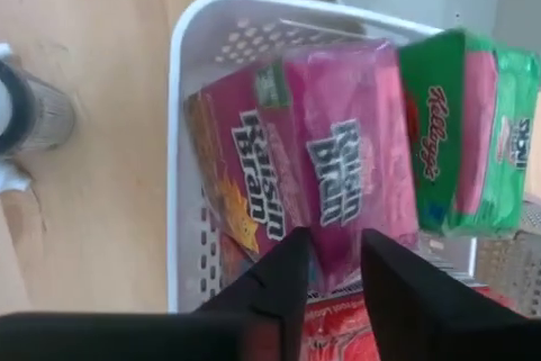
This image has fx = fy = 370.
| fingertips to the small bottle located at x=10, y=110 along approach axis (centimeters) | 1.8 |
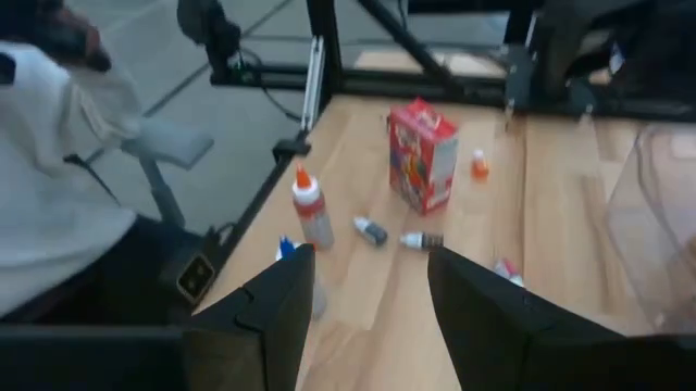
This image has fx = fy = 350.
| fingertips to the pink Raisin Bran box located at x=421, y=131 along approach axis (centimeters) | 27.7 |
